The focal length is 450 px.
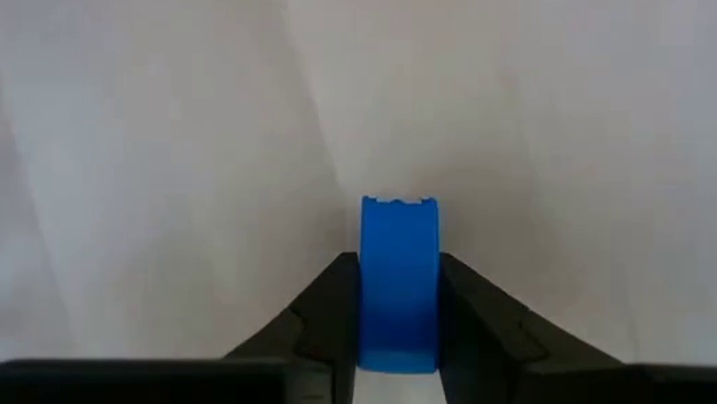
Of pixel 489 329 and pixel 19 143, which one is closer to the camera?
pixel 489 329

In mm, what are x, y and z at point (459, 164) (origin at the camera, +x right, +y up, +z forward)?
(25, 9, 110)

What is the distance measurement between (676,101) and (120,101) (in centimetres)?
14.1

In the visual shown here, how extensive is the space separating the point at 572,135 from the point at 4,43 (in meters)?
0.160

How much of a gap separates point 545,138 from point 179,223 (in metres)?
0.098

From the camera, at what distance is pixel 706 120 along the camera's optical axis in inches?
3.97

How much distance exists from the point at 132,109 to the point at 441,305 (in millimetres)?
99

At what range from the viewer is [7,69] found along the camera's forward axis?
128 millimetres

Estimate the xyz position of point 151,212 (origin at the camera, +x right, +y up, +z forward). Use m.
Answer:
(-0.058, -0.003, 0.124)

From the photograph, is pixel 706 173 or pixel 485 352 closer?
pixel 485 352

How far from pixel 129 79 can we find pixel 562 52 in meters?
0.113

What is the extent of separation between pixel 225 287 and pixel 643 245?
105 millimetres

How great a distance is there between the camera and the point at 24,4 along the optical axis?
0.413 ft

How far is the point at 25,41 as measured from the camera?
0.127 meters

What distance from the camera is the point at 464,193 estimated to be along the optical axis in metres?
0.110

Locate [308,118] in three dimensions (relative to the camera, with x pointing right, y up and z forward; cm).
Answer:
(-1.3, 2.2, 11.5)

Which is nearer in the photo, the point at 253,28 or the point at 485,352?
the point at 485,352

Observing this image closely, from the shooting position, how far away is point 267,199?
4.65 inches

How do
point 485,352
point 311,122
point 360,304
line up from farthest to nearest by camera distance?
point 311,122 → point 360,304 → point 485,352

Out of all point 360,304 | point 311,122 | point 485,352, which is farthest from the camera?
point 311,122

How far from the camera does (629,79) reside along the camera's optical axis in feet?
0.337

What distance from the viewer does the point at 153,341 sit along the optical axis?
0.126 meters

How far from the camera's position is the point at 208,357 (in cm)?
12.4
